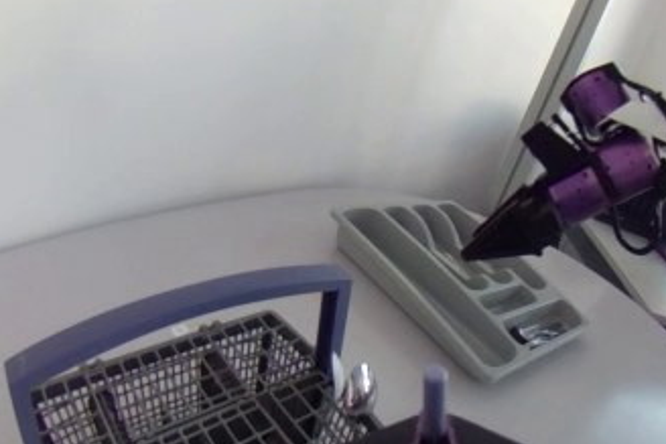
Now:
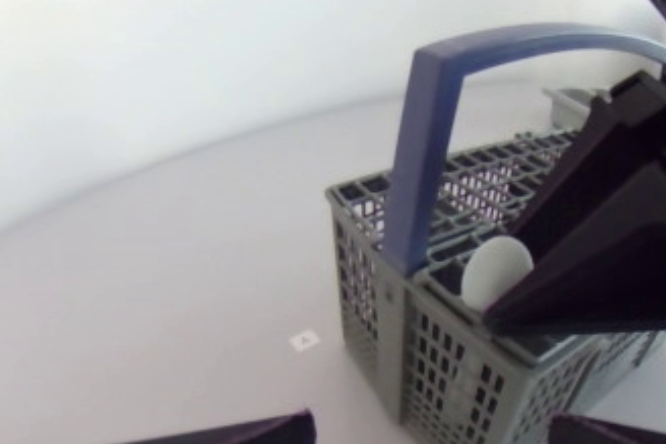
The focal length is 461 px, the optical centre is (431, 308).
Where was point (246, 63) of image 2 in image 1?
[56, 168]
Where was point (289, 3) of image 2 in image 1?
[99, 109]
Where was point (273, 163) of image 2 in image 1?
[60, 279]
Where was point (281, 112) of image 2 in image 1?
[85, 215]
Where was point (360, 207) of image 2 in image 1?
[37, 418]
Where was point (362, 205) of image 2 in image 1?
[39, 416]
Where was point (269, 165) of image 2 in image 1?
[57, 281]
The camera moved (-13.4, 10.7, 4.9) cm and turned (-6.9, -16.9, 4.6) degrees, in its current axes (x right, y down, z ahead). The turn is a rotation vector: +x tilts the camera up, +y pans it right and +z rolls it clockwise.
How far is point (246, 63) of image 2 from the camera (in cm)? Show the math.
Match in image 1: (56, 168)
Lens distortion: too large to triangulate
Depth by eye ≈ 50.9 cm
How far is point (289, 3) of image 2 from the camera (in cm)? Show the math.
Match in image 1: (99, 109)
Lens distortion: too large to triangulate
Depth by eye ≈ 49.0 cm
